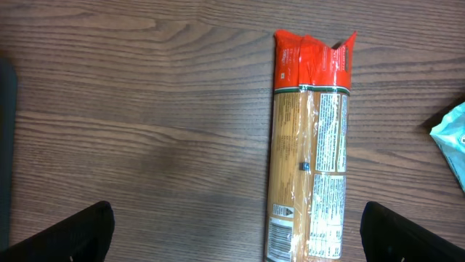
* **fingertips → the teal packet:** 29.2 centimeters
